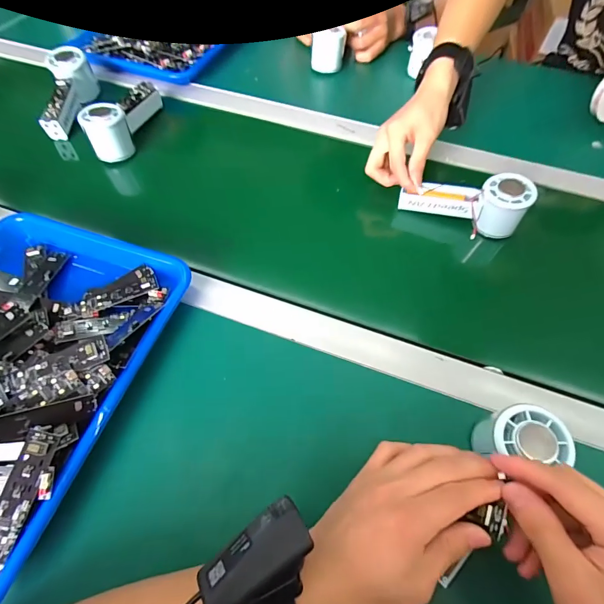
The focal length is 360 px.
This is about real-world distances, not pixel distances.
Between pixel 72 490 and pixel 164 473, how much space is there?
0.068 m

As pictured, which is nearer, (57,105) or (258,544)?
(258,544)

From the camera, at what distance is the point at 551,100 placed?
1.966 ft

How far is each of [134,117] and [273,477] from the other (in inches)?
20.37

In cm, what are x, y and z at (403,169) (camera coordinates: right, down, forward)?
(12.4, -16.2, 44.1)

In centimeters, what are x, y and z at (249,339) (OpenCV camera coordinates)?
(-5.4, 3.9, 37.5)

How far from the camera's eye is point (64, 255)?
1.387 feet

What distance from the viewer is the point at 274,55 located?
684mm

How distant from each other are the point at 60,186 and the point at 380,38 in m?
1.113

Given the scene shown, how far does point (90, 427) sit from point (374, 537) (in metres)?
0.242

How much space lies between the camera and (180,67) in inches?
24.34

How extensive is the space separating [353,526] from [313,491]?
0.074 meters

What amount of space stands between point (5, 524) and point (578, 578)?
14.86 inches

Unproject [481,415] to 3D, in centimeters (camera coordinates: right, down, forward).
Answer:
(16.6, 10.5, 33.4)

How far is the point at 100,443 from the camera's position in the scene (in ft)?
1.004

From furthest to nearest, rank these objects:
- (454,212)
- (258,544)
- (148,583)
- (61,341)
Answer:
(454,212) > (61,341) > (148,583) > (258,544)

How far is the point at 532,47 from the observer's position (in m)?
0.992

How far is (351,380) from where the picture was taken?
1.143 feet

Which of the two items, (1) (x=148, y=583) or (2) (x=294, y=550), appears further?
(1) (x=148, y=583)

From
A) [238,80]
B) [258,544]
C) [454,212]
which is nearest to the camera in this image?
[258,544]

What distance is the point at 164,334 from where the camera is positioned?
1.173 ft

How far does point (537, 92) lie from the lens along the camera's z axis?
607 mm

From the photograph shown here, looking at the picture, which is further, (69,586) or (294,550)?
(69,586)
